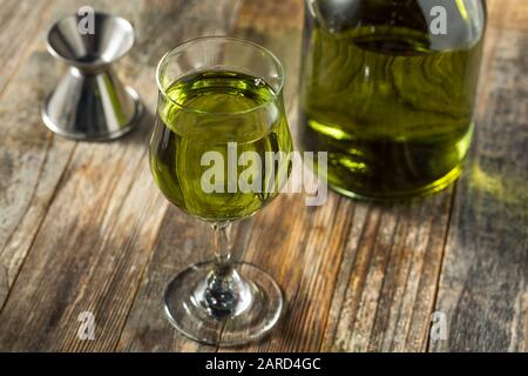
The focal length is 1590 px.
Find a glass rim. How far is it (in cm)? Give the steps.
Position in the image: (225, 39)
Opposite edges: (156, 71), (284, 76)
Apparent span = √((284 − 156)² + (76 − 71)²) = 128 px
True span ≈ 6.2 cm
Distance from the camera = focal length × true span ÷ apparent span = 1590 × 6.2 ÷ 128 = 77.0 cm
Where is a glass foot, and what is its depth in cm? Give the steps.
Position in the image: (223, 304)
Opposite edges: (164, 303), (282, 304)
Apparent span = √((282 − 164)² + (304 − 303)²) = 118 px
True span ≈ 6.3 cm
Distance from the camera = focal length × true span ÷ apparent span = 1590 × 6.3 ÷ 118 = 84.9 cm
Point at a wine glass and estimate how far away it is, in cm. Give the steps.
Position in the image: (221, 178)
Opposite edges: (218, 37), (223, 344)
Apparent span = √((223 − 218)² + (344 − 37)²) = 307 px
True span ≈ 15.0 cm
Distance from the camera = focal length × true span ÷ apparent span = 1590 × 15.0 ÷ 307 = 77.7 cm
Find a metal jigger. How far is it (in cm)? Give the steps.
Position in the image: (90, 80)
Opposite edges: (90, 140), (94, 13)
Apparent span = √((94 − 90)² + (140 − 13)²) = 127 px
True span ≈ 7.5 cm
Distance from the camera = focal length × true span ÷ apparent span = 1590 × 7.5 ÷ 127 = 93.9 cm
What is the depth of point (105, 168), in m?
0.918
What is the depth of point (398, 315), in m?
0.839
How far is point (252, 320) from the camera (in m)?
0.839
